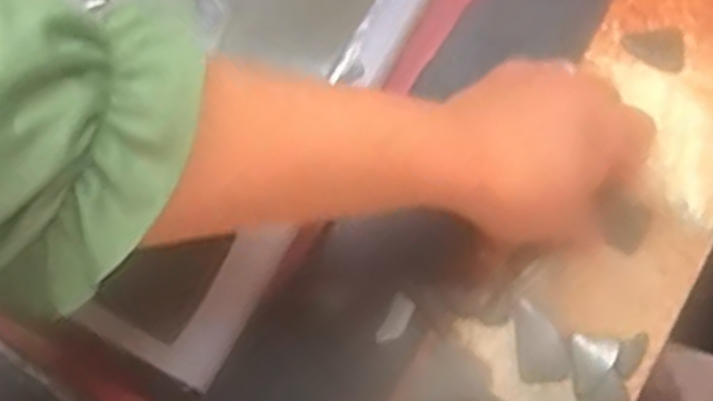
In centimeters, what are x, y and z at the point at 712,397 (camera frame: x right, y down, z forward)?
(34.7, 19.2, 90.6)

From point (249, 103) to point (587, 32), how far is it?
251mm

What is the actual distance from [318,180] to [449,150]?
53 mm

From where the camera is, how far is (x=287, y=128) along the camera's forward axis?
323 millimetres

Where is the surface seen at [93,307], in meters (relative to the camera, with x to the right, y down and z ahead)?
(-0.108, 0.044, 0.379)

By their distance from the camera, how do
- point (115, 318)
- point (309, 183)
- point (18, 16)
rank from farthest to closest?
point (115, 318) > point (309, 183) > point (18, 16)

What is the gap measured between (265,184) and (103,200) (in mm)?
67

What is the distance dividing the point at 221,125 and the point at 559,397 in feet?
0.737

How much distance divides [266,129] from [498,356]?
187mm

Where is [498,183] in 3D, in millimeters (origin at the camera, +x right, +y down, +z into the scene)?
(56, -7, 374)

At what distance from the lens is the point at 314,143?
0.330m

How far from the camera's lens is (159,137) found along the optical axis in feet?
0.925

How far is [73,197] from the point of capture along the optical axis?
0.914 feet

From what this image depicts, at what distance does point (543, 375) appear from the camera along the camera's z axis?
44.1 cm

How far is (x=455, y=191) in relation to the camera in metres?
0.368

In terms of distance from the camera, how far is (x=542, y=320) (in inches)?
17.74

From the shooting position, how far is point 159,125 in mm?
282

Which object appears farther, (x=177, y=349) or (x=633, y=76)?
(x=633, y=76)

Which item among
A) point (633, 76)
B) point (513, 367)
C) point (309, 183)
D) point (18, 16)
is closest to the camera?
point (18, 16)

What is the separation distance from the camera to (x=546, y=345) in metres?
0.445

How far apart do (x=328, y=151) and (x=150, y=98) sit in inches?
2.93

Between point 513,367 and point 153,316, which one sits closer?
point 153,316
